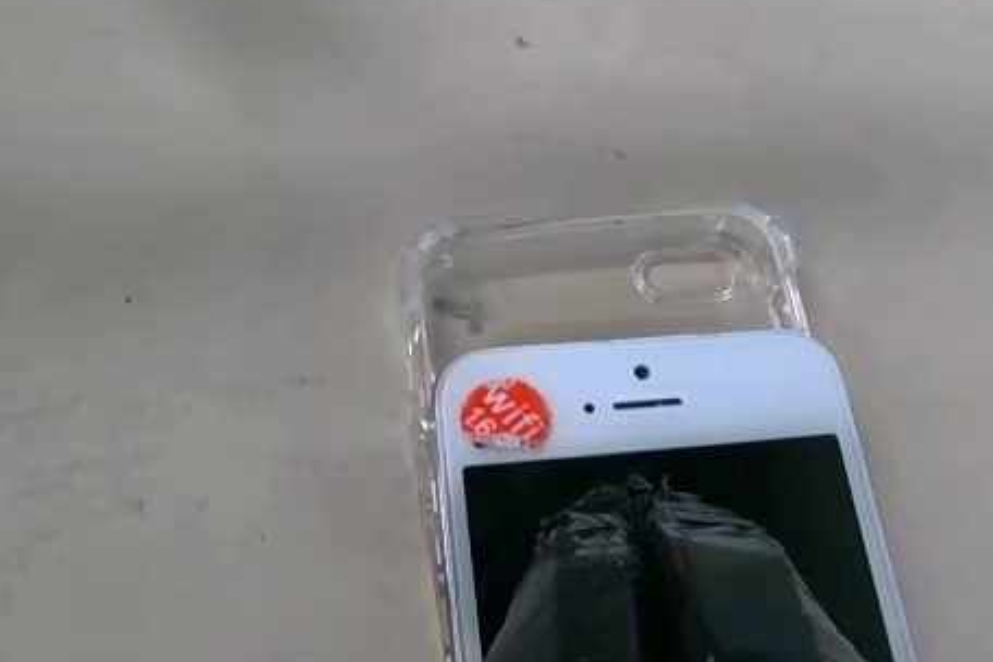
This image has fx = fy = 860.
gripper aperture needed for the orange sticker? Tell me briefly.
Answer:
0.012 meters or so.
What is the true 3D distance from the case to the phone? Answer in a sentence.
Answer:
The distance is about 0.036 meters.
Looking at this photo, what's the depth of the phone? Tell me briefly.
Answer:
Estimated at 0.115 meters.
